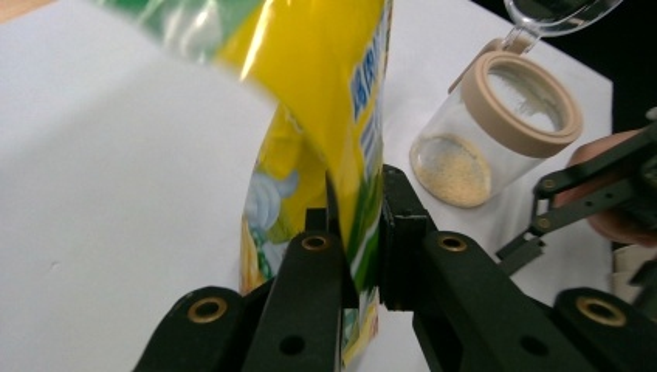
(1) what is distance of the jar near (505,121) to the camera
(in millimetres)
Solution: Around 196 mm.
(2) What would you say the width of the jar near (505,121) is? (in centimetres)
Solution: Around 7 cm.
